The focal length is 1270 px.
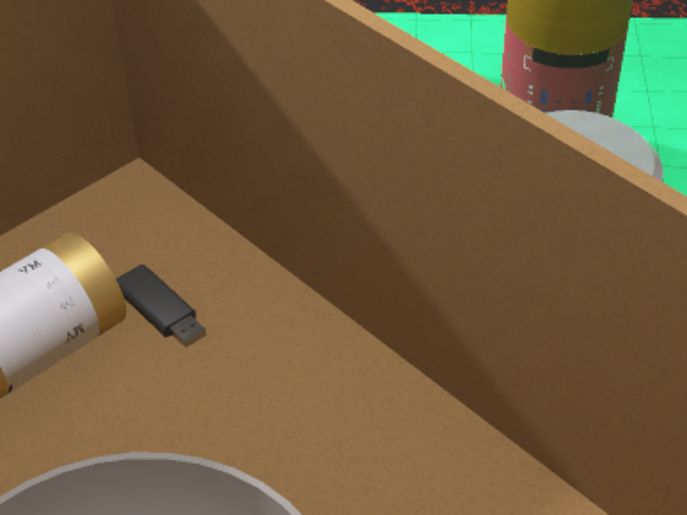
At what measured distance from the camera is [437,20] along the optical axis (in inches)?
30.43

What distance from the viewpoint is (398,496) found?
52.3 centimetres

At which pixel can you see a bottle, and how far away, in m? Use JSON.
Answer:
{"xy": [0, 334], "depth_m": 0.538}

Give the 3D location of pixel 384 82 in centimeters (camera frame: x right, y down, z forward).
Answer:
(1.5, -6.5, 48.2)

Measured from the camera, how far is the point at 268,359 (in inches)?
22.78

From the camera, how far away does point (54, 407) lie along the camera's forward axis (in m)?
0.561

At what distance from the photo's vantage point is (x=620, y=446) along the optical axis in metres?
0.485

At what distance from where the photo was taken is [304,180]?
0.564 metres

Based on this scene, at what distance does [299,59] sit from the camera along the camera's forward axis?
0.518 metres

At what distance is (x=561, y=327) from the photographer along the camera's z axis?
475 millimetres

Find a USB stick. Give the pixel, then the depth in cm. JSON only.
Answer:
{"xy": [160, 306], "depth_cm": 59.3}
